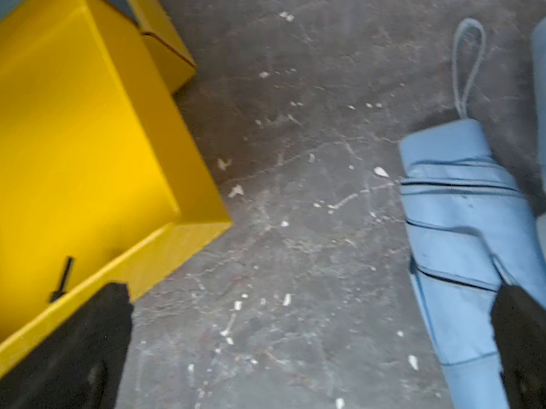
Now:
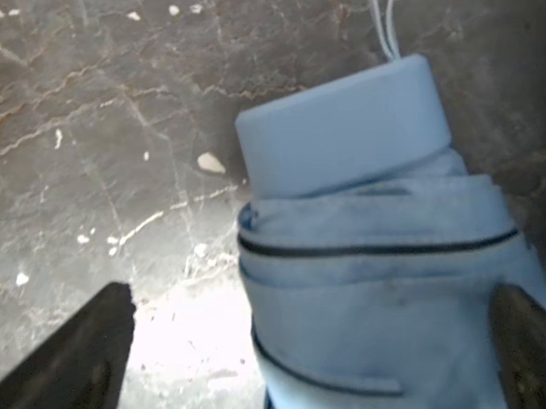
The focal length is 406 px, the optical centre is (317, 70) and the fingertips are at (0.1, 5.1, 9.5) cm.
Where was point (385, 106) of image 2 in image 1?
[462, 134]
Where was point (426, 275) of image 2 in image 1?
[480, 194]
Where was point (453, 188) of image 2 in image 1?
[490, 167]
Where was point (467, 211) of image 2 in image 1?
[497, 175]
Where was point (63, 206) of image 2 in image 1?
[309, 189]
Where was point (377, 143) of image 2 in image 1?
[459, 147]
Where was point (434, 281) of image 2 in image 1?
[484, 197]
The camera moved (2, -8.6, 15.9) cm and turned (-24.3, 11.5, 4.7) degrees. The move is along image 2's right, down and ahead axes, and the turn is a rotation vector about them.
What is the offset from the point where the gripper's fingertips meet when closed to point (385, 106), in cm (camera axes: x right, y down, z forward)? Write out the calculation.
In image 1: (462, 134)
Lens distortion: small
Without the rotation = (462, 134) rotated by (24.3, -11.5, -4.7) degrees = (374, -49)
Disparity in y = -49 − 106 = -155 px
Pixels from centre = -49 − 70 = -119 px
Depth = (focal length × move down − pixels from centre × move ahead) / disparity = (406 × (-8.6) − (-119) × 15.9) / (-155) = (-3491.6 − (-1892.1)) / (-155) = -1599.5 / (-155) = 10.3 cm
Right of the camera = (x − centre x) × depth / focal length = (385 − 317) × 10.3 / 406 = 1.7 cm
Down from the camera = (y − centre y) × depth / focal length = (106 − 70) × 10.3 / 406 = 0.9 cm
From the fingertips = (right, down, depth) − fingertips = (1.7, 0.9, 10.3) − (0.1, 5.1, 9.5) = (1.6, -4.2, 0.8) cm
Between the fingers? no
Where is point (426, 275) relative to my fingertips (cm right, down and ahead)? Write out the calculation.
In image 1: (480, 194)
Lens distortion: small
Without the rotation = (480, 194) rotated by (24.3, -11.5, -4.7) degrees = (389, 6)
Disparity in y = 6 − 275 = -269 px
Pixels from centre = 6 − 70 = -64 px
Depth = (focal length × move down − pixels from centre × move ahead) / disparity = (406 × (-8.6) − (-64) × 15.9) / (-269) = (-3491.6 − (-1017.6)) / (-269) = -2474 / (-269) = 9.2 cm
Right of the camera ≈ 2.5 cm
Down from the camera ≈ 4.3 cm
From the fingertips = (right, down, depth) − fingertips = (2.5, 4.3, 9.2) − (0.1, 5.1, 9.5) = (2.4, -0.8, -0.3) cm
Between the fingers? maybe
